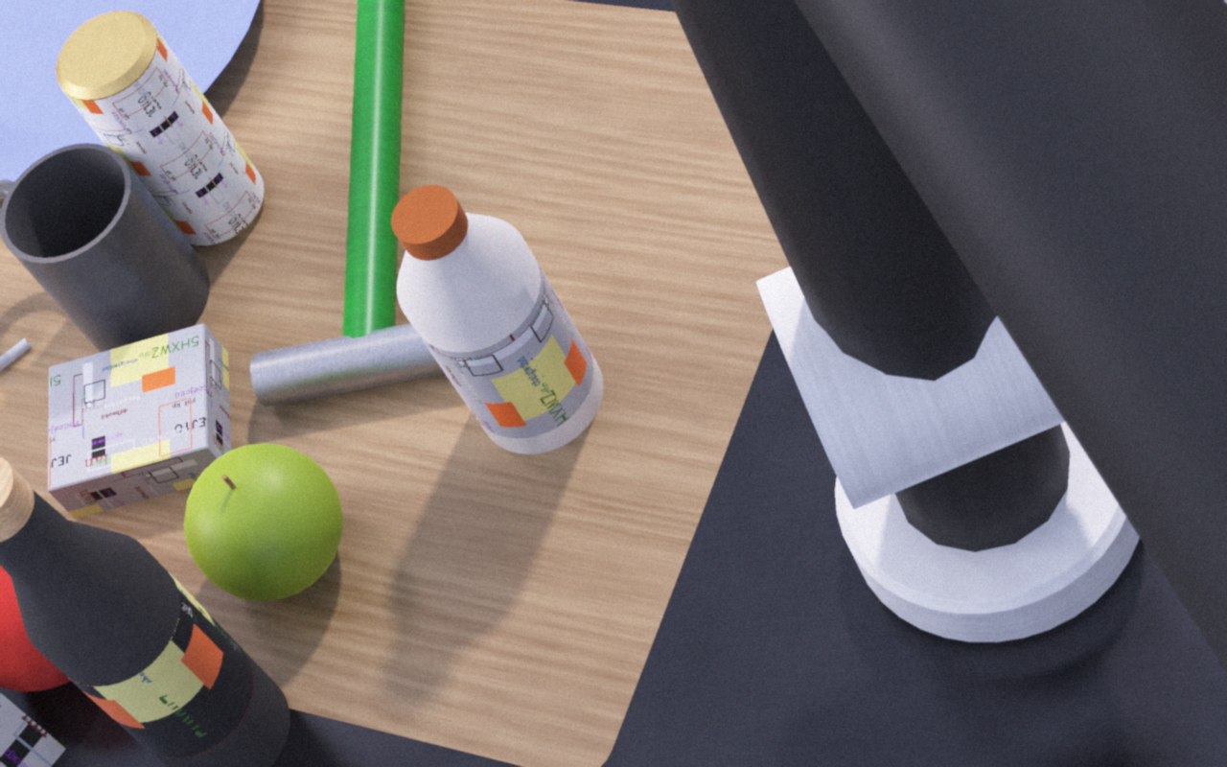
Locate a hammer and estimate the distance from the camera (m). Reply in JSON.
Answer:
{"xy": [368, 241], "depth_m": 1.295}

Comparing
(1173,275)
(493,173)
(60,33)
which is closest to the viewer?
(1173,275)

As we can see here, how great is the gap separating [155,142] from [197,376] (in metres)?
0.115

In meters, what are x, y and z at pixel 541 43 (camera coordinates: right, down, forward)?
(-0.037, -0.174, 1.362)

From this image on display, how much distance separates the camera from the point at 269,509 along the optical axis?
3.882 ft

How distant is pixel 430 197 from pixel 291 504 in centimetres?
16.0

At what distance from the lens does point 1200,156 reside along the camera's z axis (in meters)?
0.513

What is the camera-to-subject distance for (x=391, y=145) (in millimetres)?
1331

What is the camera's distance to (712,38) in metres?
0.831

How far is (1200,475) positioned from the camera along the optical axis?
0.506 metres

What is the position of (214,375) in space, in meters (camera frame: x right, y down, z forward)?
(-0.194, -0.004, 1.290)

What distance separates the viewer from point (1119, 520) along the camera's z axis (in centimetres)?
108.7

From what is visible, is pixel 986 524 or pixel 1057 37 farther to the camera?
pixel 986 524

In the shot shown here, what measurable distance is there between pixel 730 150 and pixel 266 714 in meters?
0.353

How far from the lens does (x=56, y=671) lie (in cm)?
120.7

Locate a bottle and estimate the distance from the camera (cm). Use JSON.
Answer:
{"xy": [136, 639], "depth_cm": 107.9}

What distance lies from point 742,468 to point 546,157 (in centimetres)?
21.7

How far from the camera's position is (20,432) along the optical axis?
133.3 centimetres

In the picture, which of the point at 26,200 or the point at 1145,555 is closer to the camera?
the point at 1145,555
